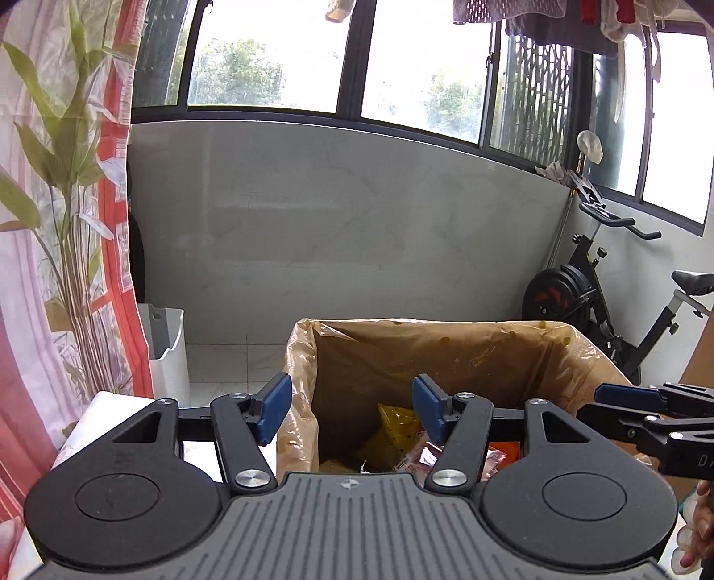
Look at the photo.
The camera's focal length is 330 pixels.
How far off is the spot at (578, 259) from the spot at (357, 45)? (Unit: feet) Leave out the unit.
4.8

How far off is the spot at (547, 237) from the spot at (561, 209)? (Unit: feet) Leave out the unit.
0.7

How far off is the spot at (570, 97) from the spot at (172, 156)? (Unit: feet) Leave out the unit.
7.6

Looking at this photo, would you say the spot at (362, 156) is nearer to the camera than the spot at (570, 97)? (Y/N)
Y

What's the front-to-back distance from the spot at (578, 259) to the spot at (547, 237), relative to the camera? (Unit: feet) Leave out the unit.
1.1

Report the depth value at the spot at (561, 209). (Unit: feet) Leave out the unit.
5.4

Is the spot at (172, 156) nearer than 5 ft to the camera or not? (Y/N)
Y

